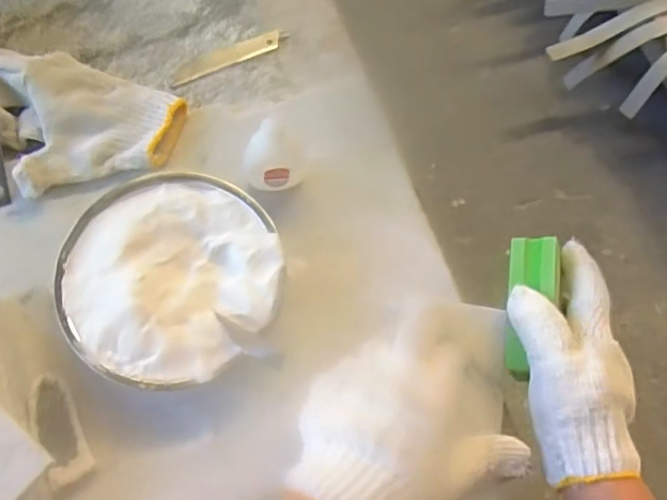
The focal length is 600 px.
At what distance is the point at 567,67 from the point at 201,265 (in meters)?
1.26

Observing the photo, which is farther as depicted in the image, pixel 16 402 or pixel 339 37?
pixel 339 37

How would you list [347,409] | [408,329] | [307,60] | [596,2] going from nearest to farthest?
[347,409], [408,329], [307,60], [596,2]

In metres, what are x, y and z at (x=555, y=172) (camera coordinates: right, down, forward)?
(0.473, -0.165, 1.325)

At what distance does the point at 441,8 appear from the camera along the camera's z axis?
1.44m

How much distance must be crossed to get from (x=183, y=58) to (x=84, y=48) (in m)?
0.08

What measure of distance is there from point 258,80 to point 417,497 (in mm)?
346

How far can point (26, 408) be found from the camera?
0.37 metres

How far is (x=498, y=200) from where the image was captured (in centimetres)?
130.4

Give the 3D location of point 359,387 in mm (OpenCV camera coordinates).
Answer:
(15, 78, 339)

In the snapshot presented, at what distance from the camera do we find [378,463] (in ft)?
1.05

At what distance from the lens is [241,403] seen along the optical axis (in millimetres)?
391

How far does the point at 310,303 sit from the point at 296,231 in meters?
0.06

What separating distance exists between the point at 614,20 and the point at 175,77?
1.11 m

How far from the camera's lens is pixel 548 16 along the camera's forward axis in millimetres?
1374

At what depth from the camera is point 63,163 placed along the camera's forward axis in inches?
17.27

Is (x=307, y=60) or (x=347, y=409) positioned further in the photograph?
(x=307, y=60)

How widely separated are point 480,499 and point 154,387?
0.21 meters

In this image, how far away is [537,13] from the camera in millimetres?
1400

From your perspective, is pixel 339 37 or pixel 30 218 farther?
pixel 339 37

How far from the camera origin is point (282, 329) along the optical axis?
16.22 inches

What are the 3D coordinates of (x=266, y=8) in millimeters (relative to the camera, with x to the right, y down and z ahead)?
(-59, -211, 529)

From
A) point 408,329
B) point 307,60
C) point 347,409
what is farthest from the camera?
point 307,60
